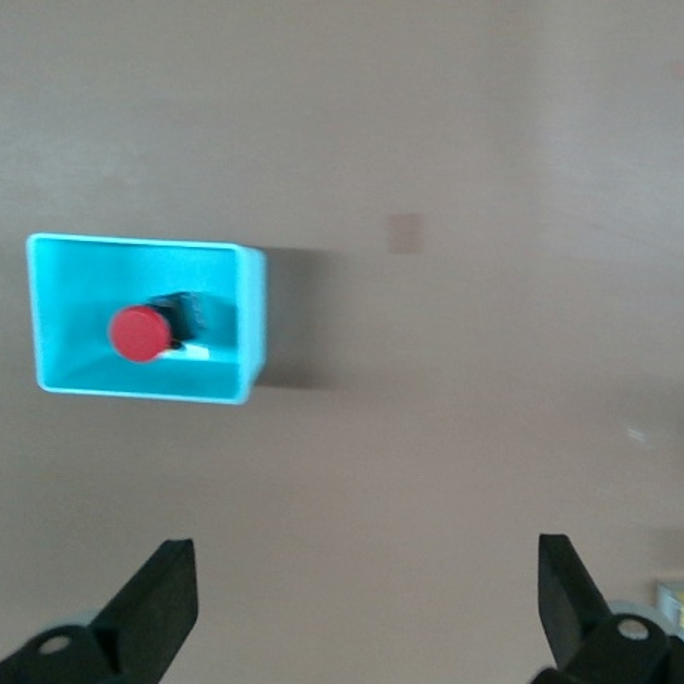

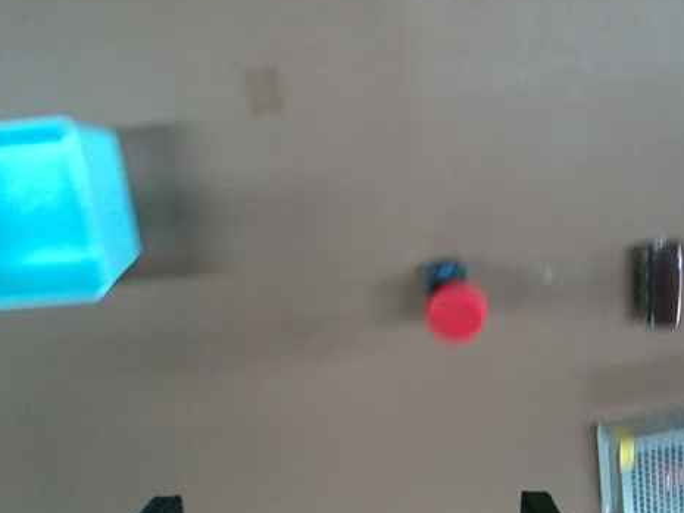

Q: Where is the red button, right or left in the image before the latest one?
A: left
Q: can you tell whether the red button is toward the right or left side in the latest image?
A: right
